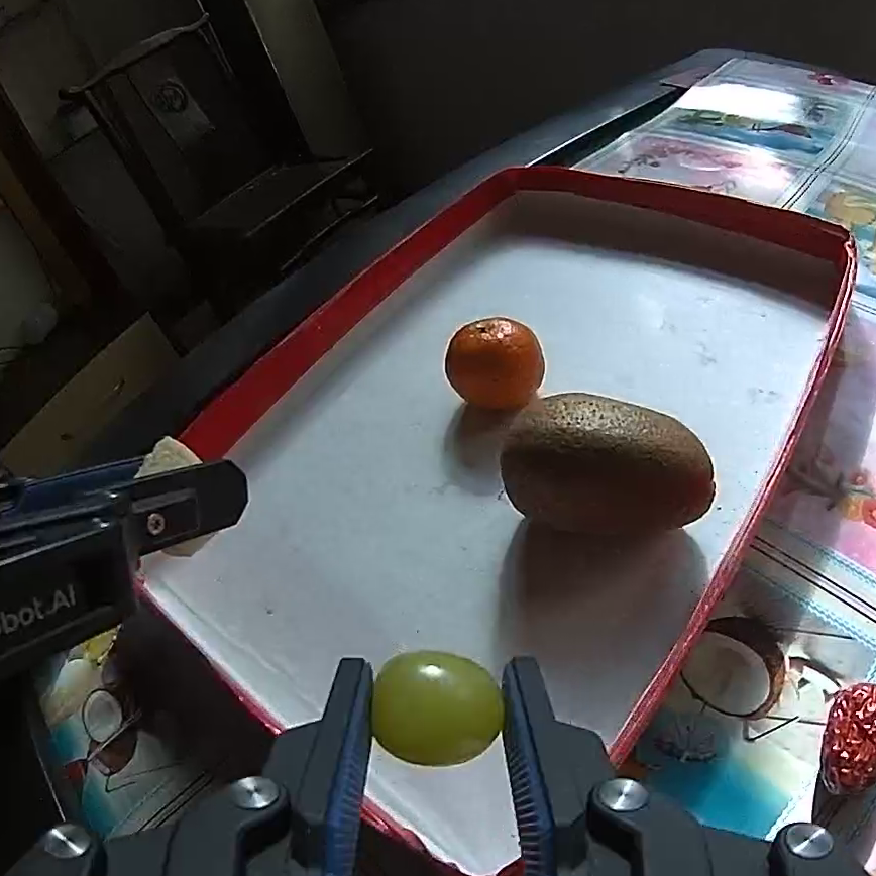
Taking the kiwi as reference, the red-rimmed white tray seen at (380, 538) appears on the left side in the photo.
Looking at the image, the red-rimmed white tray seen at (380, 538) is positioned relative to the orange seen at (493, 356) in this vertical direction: down.
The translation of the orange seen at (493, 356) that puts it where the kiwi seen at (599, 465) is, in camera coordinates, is 2.3 centimetres to the right, 4.3 centimetres down and 5.3 centimetres back.
